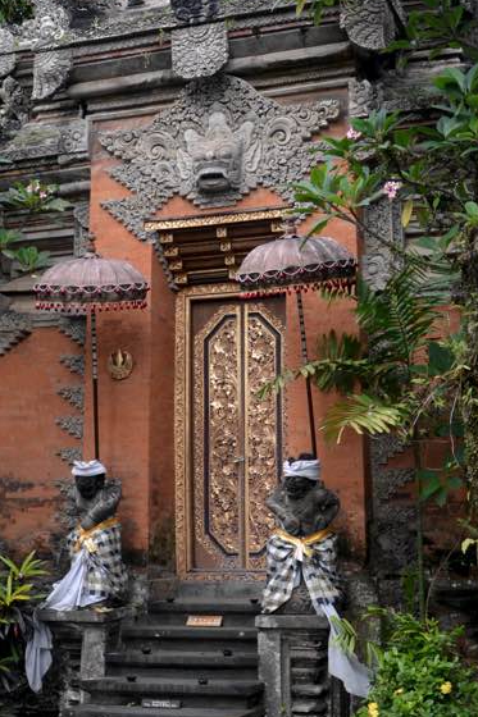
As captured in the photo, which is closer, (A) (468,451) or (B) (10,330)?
(A) (468,451)

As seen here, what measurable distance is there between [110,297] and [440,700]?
3.85 metres

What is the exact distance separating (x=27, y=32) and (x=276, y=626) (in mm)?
6032

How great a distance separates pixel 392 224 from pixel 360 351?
118 centimetres

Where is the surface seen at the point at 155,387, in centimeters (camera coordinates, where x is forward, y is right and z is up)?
(957, -67, -23)

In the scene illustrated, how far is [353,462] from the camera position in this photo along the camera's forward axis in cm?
876

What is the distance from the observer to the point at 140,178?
978cm

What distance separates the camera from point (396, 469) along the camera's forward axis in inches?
353

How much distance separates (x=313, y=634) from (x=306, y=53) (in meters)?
4.43

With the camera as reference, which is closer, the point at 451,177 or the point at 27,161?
the point at 451,177

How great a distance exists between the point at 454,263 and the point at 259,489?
8.81 ft

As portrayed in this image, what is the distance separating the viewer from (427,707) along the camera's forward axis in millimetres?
7446

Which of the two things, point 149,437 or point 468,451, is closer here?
point 468,451

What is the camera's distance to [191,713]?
26.3 feet

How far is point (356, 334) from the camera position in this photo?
29.0 ft

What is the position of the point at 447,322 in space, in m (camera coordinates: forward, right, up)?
(8.92, 1.58, 0.28)

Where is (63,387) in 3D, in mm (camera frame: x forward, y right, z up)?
(10049, -1483, -238)

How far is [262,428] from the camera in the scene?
9645 millimetres

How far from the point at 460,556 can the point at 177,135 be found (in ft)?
13.3

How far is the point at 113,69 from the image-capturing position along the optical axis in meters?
9.94

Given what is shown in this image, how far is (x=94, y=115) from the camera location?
1014 centimetres
